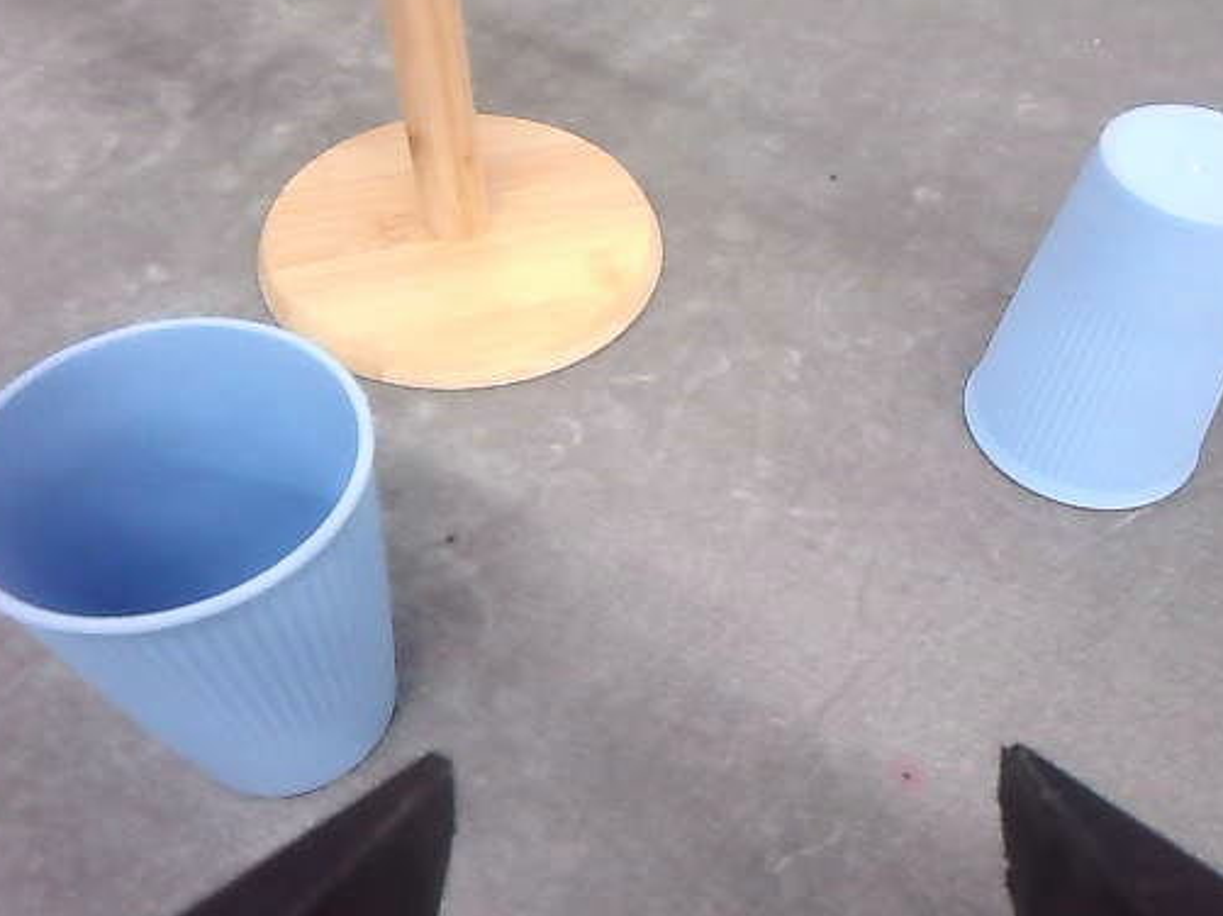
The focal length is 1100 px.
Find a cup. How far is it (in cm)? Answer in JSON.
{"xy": [174, 554], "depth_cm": 28.6}
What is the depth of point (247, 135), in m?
0.47
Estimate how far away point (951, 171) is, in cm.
48.5
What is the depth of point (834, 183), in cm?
47.5
